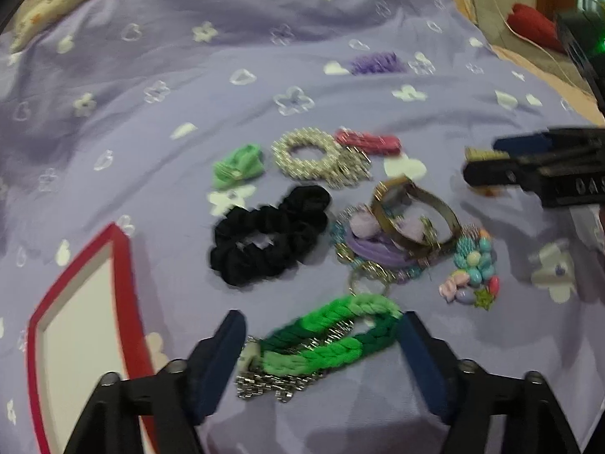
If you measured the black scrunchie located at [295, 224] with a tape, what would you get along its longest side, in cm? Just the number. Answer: 8.1
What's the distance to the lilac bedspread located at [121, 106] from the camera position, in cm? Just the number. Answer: 27.7
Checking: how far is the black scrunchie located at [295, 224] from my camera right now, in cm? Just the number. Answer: 16.3
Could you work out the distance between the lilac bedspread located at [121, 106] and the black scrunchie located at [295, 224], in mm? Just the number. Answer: 398
